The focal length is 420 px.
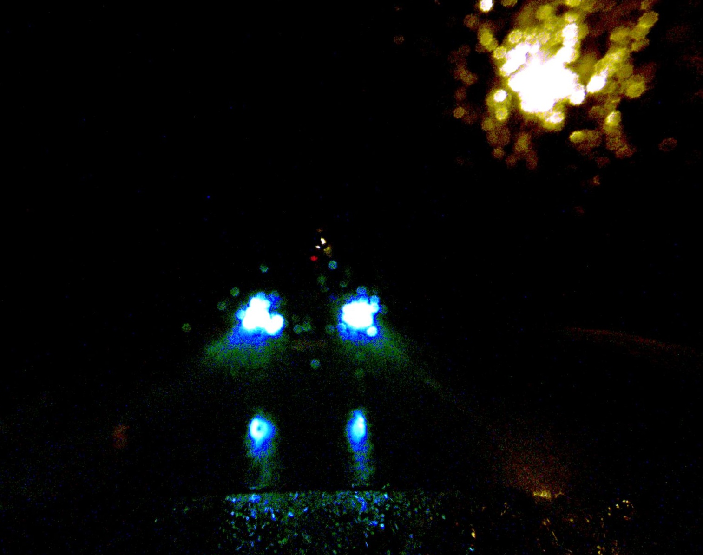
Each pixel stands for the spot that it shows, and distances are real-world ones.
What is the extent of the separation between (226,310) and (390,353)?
384 inches

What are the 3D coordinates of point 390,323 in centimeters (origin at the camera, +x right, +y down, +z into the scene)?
(106, 130, 1205)

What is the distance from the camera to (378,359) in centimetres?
760

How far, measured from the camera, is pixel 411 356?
7.82 m

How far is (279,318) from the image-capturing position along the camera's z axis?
19.1 feet

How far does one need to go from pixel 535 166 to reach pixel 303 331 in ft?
41.6

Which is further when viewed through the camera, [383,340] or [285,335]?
[383,340]

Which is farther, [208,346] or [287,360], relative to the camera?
[208,346]

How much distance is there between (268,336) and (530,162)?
13.5 m

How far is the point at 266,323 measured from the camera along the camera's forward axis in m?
5.77

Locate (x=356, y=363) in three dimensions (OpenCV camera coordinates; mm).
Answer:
(63, 1215, 5987)

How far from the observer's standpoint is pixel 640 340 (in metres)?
9.51

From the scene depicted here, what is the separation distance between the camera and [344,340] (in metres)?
5.92

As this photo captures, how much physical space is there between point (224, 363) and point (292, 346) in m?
2.14

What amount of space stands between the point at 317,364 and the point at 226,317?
346 inches

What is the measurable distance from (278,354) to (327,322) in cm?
82

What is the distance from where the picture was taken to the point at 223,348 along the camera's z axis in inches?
344

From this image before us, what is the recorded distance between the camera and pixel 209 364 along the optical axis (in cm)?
724

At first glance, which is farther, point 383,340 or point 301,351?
point 383,340

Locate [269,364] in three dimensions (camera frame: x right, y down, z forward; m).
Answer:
(-1.11, 1.18, 5.63)

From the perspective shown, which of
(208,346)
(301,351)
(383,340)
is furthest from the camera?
(383,340)

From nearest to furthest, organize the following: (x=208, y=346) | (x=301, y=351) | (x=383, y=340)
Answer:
(x=301, y=351)
(x=208, y=346)
(x=383, y=340)

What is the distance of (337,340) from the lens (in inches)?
228
